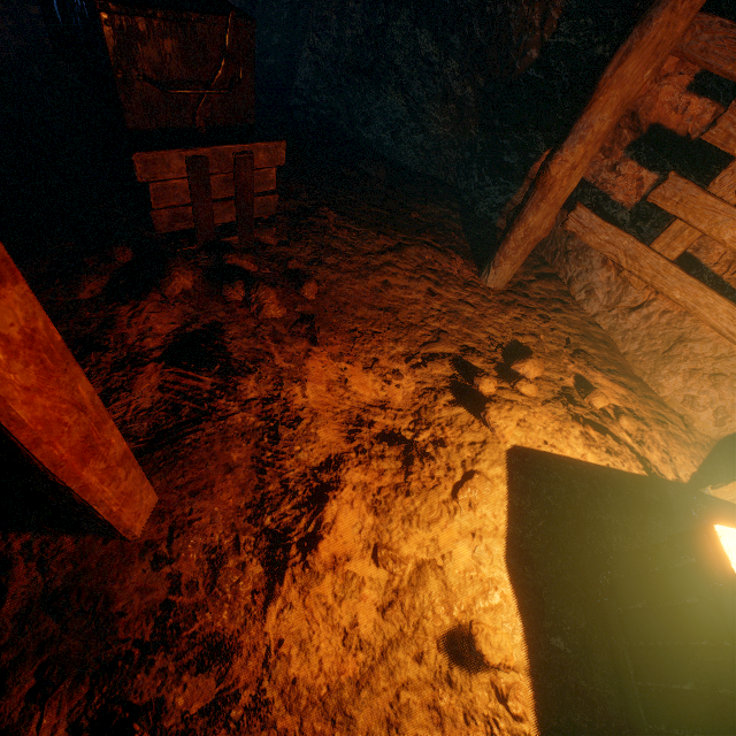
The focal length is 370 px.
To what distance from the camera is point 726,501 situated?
261 centimetres

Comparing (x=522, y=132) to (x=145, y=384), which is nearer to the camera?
(x=145, y=384)

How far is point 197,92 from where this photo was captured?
8.46ft

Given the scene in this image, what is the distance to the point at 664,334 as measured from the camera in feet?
12.0

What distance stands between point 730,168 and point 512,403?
7.70ft

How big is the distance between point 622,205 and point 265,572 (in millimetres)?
4624

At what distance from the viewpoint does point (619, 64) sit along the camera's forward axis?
265 centimetres

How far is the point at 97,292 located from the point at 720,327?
4.94 metres

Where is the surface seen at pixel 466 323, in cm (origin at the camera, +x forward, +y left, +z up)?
(374, -100, 45)

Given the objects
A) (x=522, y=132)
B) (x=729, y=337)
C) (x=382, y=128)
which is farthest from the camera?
(x=382, y=128)

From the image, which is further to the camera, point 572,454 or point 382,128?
point 382,128

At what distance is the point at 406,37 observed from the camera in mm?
4520

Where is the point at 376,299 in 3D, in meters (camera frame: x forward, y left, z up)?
(3.56, -0.08, 0.66)

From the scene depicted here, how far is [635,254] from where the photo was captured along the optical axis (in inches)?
131

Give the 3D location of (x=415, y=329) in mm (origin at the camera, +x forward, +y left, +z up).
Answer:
(3510, -455, 367)

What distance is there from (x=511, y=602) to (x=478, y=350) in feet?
6.93

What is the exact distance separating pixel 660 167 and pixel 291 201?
11.9 feet

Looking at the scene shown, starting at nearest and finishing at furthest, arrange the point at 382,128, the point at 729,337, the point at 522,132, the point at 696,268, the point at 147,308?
1. the point at 147,308
2. the point at 729,337
3. the point at 696,268
4. the point at 522,132
5. the point at 382,128

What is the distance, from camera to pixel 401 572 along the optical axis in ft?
6.97

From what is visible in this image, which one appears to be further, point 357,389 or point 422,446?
point 357,389

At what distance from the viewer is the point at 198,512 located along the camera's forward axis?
202cm

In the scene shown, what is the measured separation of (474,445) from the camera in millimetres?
2646

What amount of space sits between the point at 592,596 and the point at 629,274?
2.81m
